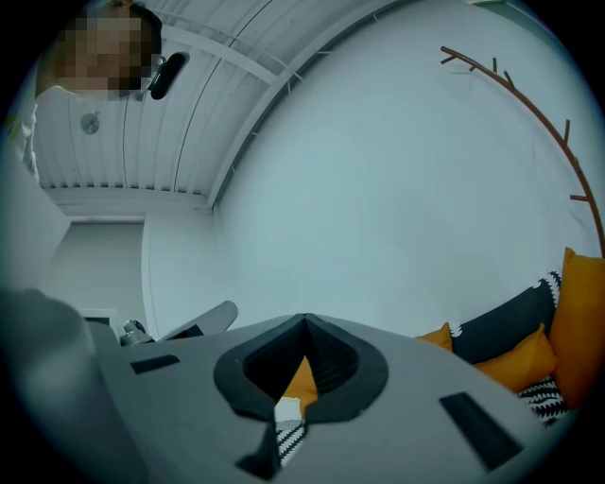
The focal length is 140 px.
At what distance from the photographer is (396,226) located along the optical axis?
0.564 meters

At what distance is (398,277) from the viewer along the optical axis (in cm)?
56.0

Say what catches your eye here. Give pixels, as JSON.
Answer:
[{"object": "coat rack", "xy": [535, 109]}]

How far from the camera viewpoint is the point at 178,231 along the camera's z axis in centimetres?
161.0

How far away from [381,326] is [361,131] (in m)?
1.022

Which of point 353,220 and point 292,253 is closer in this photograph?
point 353,220

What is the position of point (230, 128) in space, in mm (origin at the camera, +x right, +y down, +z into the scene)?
(-844, -1305, 1253)

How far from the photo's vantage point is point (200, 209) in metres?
1.960

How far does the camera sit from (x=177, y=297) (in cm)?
131.6

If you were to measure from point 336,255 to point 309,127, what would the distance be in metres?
0.920

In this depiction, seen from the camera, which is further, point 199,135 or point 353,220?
point 199,135

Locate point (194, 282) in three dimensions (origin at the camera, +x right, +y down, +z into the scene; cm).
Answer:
(-138.7, 49.2, 150.4)

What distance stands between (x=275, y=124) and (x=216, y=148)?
87.0 centimetres

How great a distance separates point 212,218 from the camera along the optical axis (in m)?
2.036

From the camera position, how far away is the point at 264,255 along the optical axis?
121.6 centimetres

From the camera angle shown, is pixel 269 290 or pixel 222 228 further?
pixel 222 228

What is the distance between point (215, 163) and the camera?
1.586 meters

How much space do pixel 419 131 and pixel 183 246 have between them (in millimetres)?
2498
